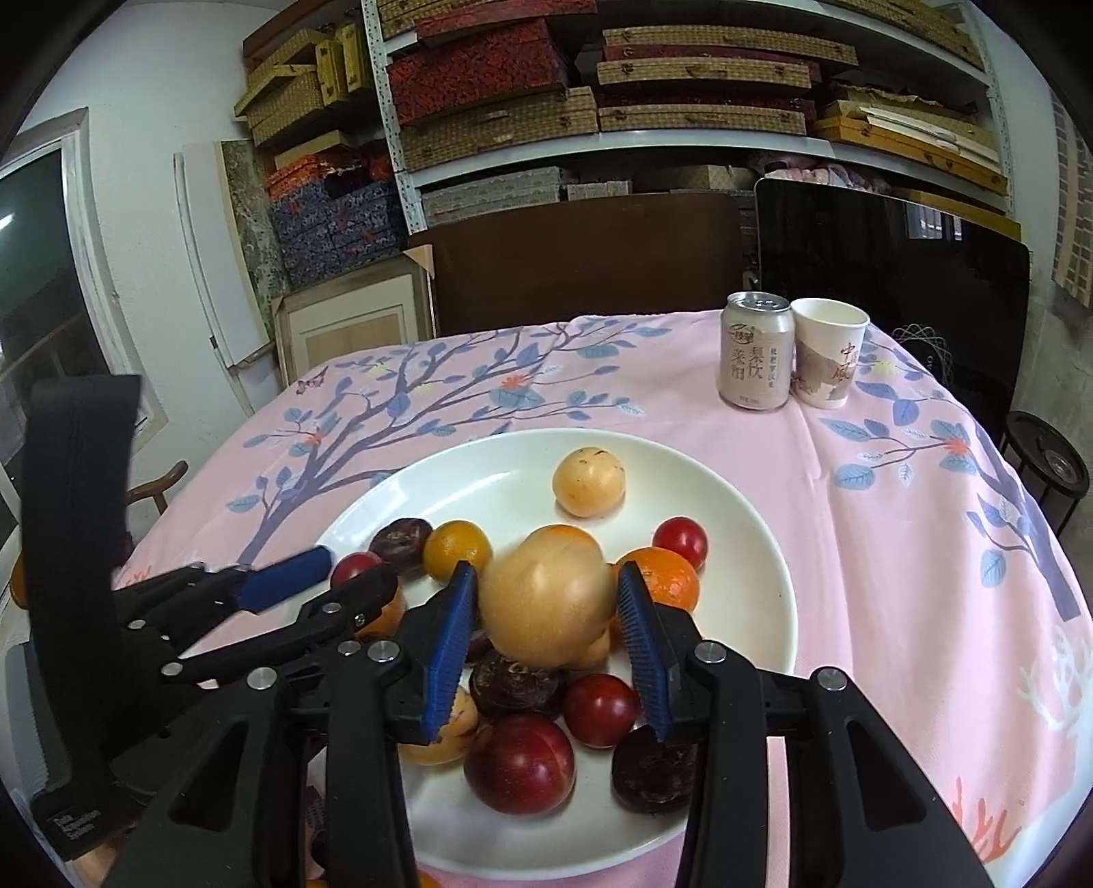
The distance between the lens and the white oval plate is 11.0 inches.
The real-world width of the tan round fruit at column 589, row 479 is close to 1.7 inches.
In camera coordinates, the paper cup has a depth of 10.5 inches.
